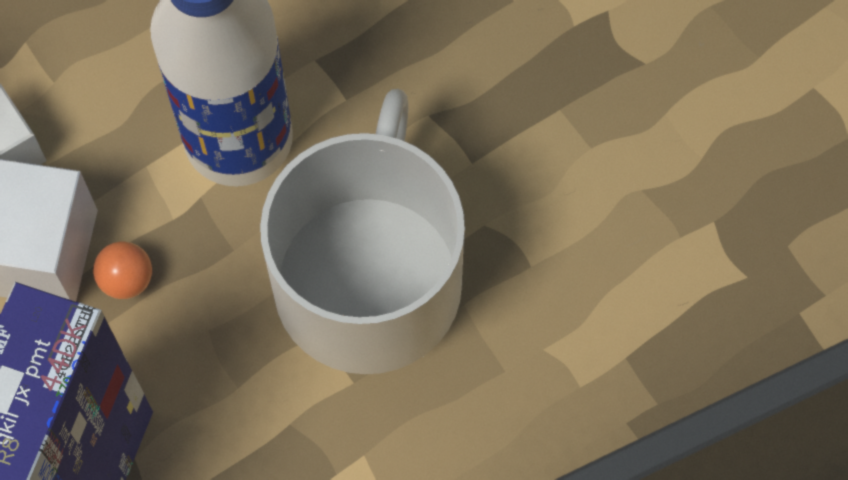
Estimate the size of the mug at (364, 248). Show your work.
Actual size ≈ 11.4 cm
Endpoints: (312, 147), (421, 356)
Apparent size = √((421 − 312)² + (356 − 147)²) = 236 px
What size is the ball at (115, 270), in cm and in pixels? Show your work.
Actual size ≈ 2.6 cm
Endpoints: (94, 270), (151, 270)
Apparent size = 151 − 94 = 57 px
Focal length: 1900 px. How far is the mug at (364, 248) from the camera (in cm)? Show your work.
Distance = focal length × actual size / apparent size = 1900 × 11.4 / 236 = 91.8 cm
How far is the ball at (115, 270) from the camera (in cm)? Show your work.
Distance = focal length × actual size / apparent size = 1900 × 2.6 / 57 = 86.7 cm
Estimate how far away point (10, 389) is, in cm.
73.9
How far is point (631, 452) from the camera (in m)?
0.41
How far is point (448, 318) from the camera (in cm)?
88.9
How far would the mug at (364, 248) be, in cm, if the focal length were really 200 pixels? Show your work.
Distance = focal length × actual size / apparent size = 200 × 11.4 / 236 = 9.7 cm
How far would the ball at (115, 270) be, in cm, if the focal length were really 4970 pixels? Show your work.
Distance = focal length × actual size / apparent size = 4970 × 2.6 / 57 = 226.7 cm
